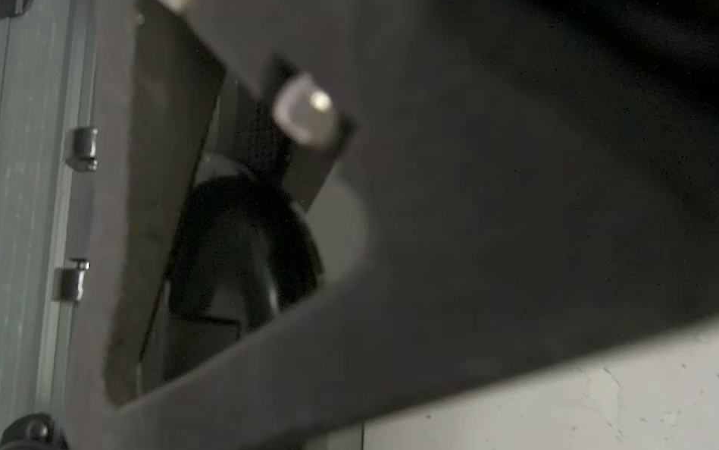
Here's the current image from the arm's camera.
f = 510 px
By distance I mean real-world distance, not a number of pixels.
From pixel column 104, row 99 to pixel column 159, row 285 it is 0.025 m.
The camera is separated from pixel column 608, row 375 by 0.262 m.
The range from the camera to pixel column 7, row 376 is 0.109 m.
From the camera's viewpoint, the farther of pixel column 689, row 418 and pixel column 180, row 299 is pixel column 689, row 418.
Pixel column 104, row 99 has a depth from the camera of 0.060 m.
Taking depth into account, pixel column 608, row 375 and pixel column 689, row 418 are 0.029 m apart.
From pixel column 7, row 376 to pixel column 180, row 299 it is 0.076 m.
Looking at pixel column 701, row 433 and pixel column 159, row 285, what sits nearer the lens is pixel column 159, row 285.
